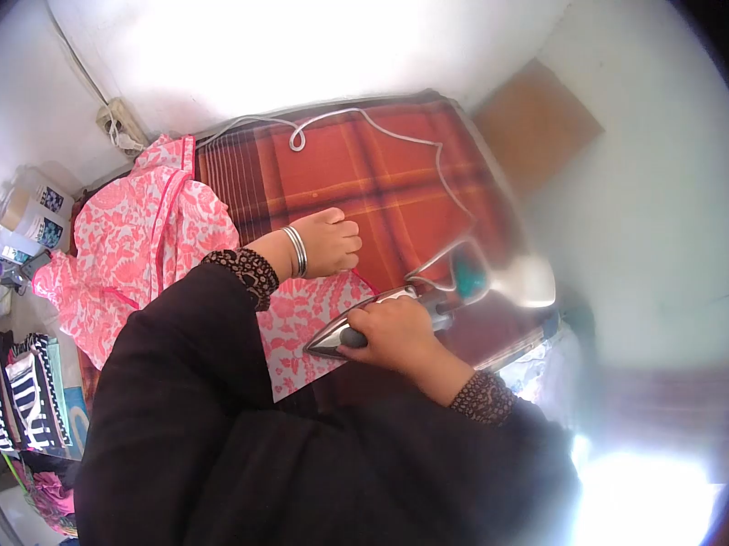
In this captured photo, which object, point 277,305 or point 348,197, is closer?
point 277,305

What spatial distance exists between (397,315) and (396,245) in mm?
194

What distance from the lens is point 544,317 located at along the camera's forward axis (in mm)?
513

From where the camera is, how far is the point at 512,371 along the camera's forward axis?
0.73m

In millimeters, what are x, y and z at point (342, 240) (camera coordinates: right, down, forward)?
(-29, -43, 372)

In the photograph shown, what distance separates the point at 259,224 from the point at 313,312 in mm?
188

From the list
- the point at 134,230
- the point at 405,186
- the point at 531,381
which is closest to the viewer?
the point at 134,230

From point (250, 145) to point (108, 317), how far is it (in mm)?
453

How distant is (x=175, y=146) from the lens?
0.44m

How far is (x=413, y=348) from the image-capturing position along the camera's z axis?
1.060 feet

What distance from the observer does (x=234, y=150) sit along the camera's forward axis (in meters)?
0.50

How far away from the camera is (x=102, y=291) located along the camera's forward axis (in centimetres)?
37.0

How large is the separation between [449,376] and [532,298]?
265 millimetres

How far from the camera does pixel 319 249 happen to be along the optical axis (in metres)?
0.36

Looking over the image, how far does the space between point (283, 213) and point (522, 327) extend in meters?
0.51

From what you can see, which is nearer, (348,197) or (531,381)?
(348,197)

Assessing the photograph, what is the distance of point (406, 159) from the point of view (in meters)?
0.55

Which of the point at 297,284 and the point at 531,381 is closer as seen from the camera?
the point at 297,284

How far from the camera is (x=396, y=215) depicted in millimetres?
514

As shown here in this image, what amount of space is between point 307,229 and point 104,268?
16.26 inches

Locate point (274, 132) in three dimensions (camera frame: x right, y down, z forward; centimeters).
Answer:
(-18.5, -30.0, 51.8)

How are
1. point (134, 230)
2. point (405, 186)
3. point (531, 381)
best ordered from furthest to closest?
point (531, 381), point (405, 186), point (134, 230)

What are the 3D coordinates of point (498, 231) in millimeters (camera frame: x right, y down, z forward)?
(287, -91, 547)
